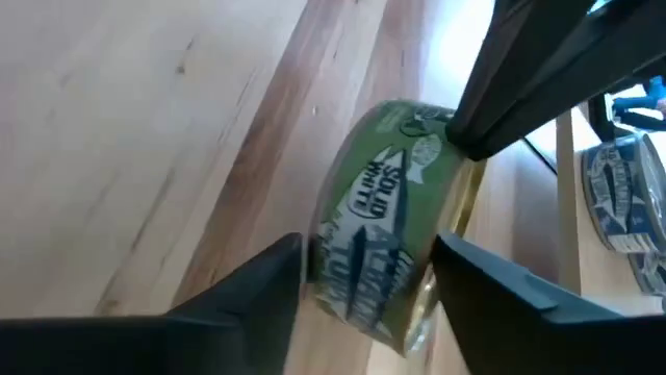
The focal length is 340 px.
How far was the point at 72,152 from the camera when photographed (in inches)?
3.77

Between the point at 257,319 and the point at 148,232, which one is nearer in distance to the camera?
the point at 257,319

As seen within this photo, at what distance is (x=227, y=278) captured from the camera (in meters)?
0.072

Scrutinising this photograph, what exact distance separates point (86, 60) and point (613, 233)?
0.302 metres

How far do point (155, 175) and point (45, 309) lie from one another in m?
0.045

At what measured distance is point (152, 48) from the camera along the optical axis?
0.115m

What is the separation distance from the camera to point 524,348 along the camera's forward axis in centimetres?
6.2

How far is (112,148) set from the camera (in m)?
0.102

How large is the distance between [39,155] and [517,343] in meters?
0.125

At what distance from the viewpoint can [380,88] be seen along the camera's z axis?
0.615 feet

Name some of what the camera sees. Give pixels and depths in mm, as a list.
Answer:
- green wall (343, 259): 92 mm
- green label (380, 245): 87 mm

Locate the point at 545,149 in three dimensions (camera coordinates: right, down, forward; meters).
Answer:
(0.198, -0.036, 0.323)

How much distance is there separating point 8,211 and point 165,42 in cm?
7.0

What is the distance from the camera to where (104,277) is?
95 mm

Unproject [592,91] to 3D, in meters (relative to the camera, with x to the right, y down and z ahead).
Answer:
(0.057, -0.022, 0.076)

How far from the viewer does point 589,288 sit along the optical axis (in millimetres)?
210

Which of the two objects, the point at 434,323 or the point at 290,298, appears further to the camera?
the point at 434,323

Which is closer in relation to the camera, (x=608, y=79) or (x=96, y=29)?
(x=608, y=79)
